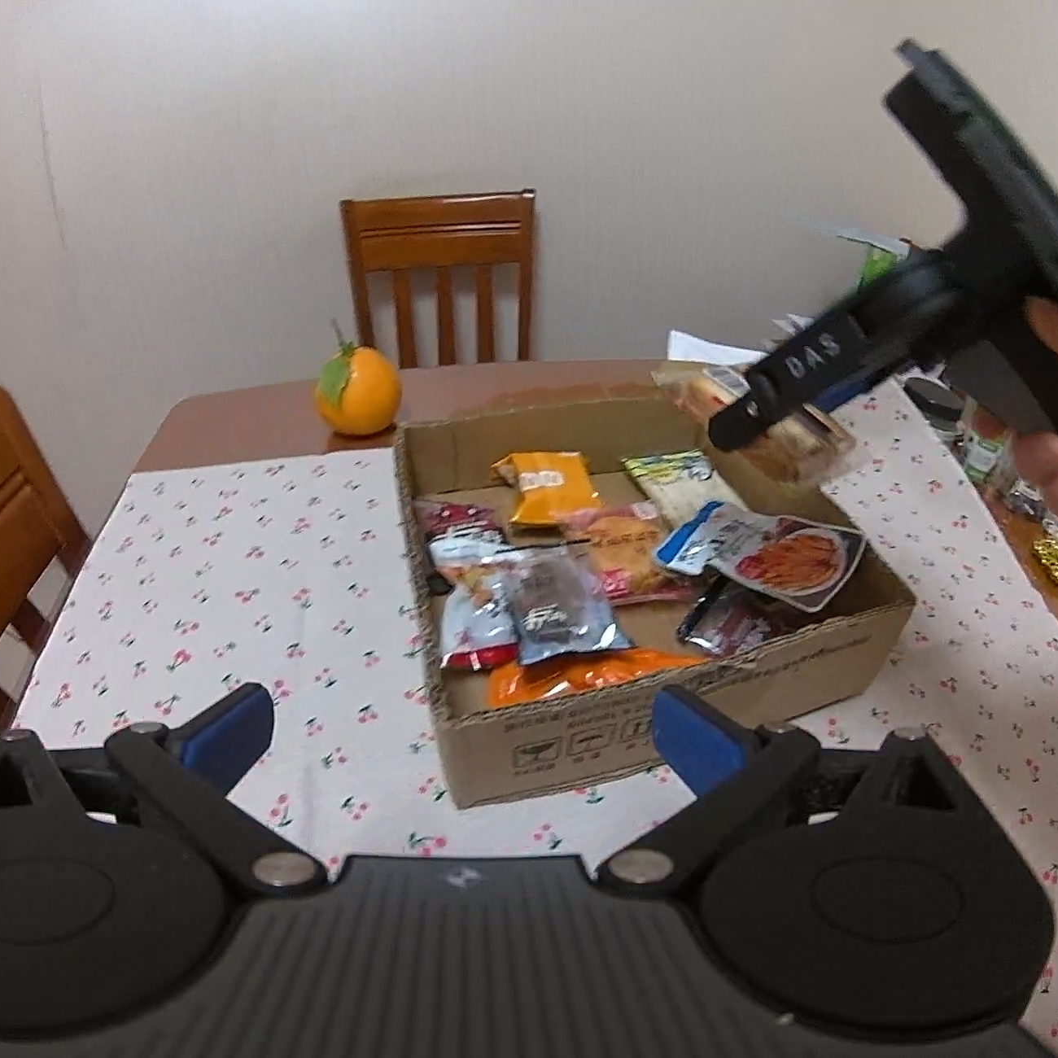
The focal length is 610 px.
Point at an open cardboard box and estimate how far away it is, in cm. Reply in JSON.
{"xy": [601, 745], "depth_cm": 24.8}
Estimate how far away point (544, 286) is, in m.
1.20
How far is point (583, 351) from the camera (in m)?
1.31
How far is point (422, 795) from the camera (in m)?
0.27
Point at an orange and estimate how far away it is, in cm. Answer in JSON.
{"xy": [358, 391], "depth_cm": 49.8}
